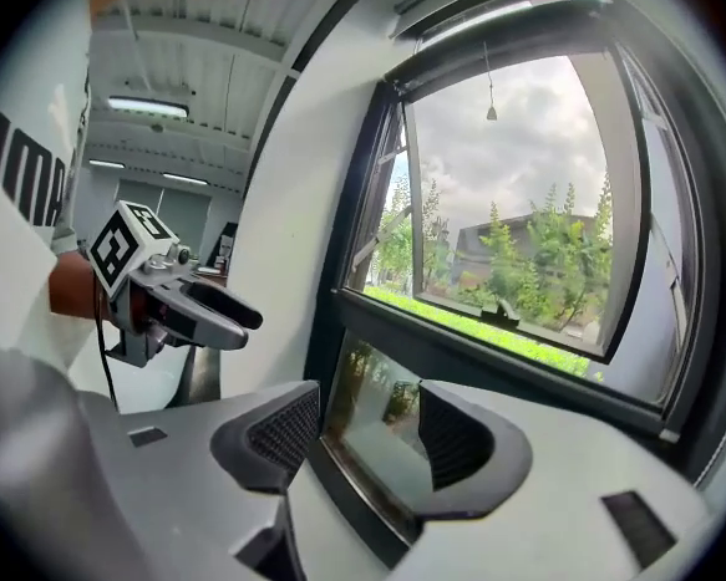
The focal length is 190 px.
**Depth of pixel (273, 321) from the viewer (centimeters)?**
about 46.1 centimeters

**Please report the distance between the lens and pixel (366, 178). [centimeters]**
about 48.1 centimeters

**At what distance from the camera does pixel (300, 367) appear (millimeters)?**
about 541 millimeters

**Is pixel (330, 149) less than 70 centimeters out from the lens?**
yes

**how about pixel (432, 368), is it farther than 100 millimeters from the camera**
yes

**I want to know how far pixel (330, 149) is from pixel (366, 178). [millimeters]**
about 129 millimeters

